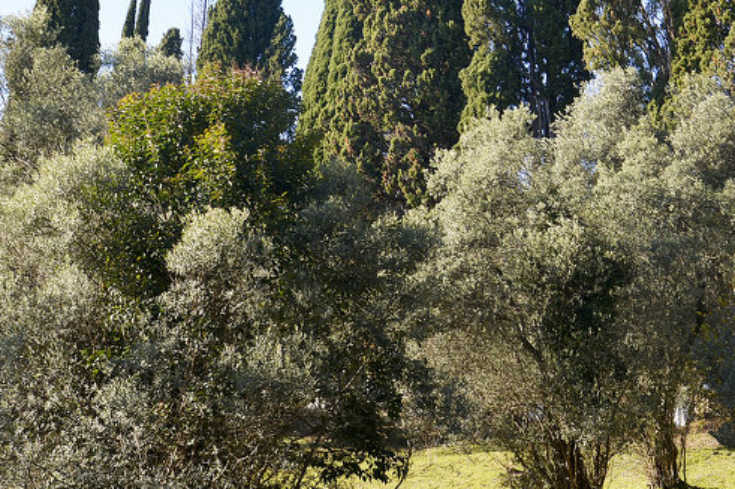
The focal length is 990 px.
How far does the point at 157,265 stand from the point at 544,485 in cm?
858

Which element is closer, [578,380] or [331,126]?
[578,380]

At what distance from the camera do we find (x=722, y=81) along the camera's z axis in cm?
2862

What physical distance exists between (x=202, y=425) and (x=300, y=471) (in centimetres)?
191

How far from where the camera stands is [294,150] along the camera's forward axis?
15215 mm

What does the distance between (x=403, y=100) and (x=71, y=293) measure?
2650 cm

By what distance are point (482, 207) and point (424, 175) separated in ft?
55.0

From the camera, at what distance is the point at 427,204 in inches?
1309

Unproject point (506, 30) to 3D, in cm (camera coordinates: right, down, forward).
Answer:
(516, -792, 3571)

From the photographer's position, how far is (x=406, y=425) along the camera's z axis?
16204mm

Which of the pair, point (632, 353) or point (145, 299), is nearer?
point (145, 299)

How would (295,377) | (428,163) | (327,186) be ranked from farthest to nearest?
(428,163) → (327,186) → (295,377)

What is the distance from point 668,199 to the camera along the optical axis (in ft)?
66.4

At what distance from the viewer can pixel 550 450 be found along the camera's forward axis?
1823 cm

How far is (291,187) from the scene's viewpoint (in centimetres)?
1490

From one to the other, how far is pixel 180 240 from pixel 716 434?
7.44 m

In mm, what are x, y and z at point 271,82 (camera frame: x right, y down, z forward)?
(-1515, -2612, 15885)

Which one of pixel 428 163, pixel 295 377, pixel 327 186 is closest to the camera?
pixel 295 377

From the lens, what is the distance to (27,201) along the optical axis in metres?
14.6

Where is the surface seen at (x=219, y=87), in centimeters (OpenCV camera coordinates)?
(-224, -242, 1519)

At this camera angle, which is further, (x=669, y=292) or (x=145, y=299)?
(x=669, y=292)

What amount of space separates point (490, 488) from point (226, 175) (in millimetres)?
12593

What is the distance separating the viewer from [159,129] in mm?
14576
